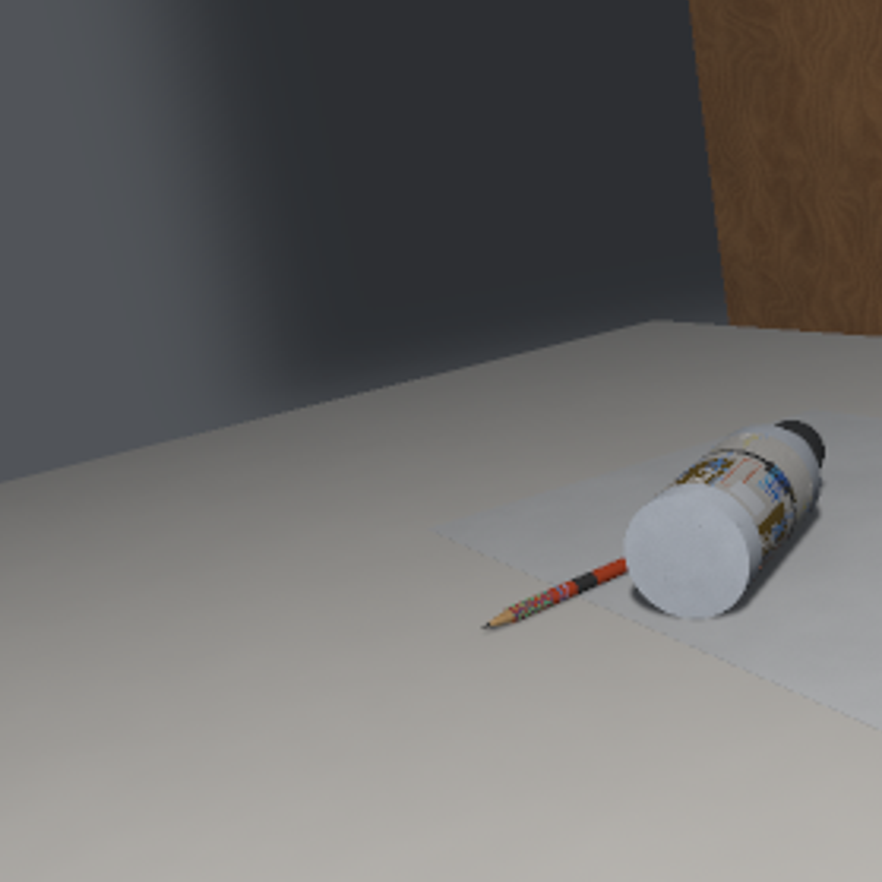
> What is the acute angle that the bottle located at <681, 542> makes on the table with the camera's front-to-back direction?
33°.
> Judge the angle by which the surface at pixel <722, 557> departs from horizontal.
90°.
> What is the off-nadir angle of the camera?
78°.
